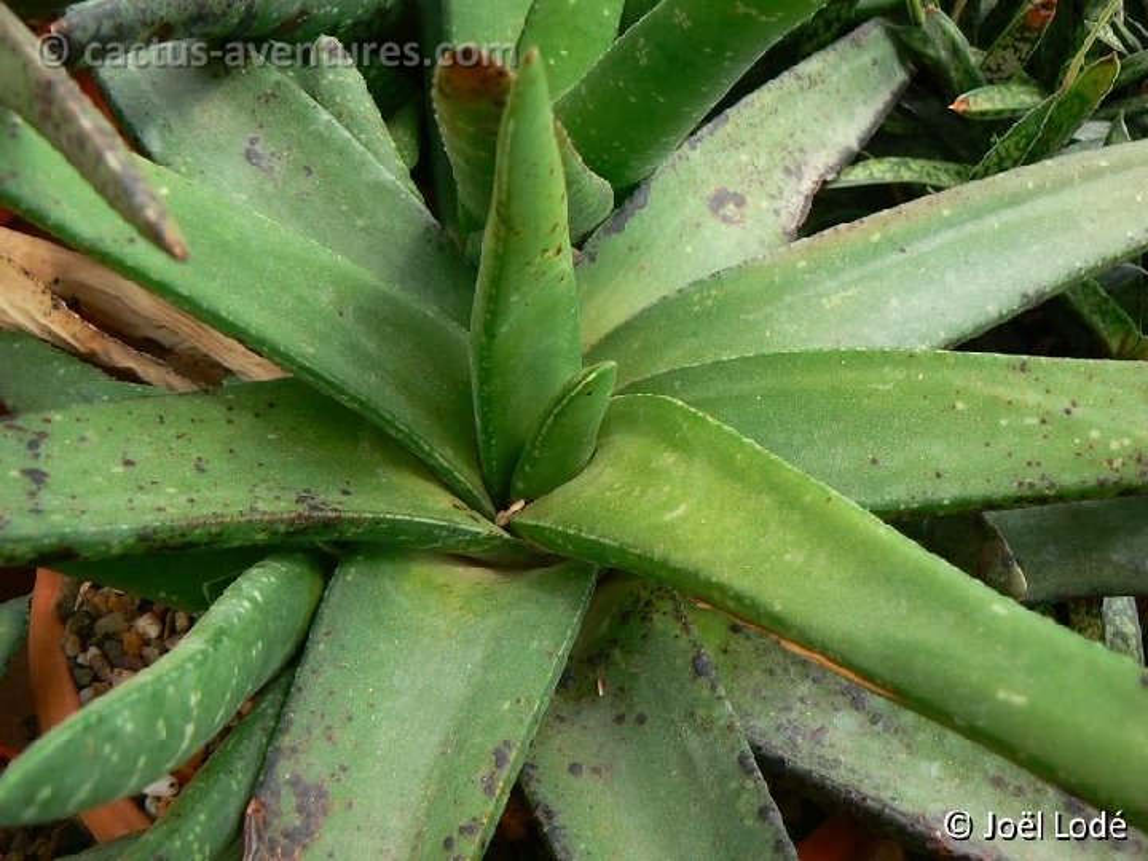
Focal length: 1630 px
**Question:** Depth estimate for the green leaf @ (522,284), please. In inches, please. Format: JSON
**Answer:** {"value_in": 15.7}

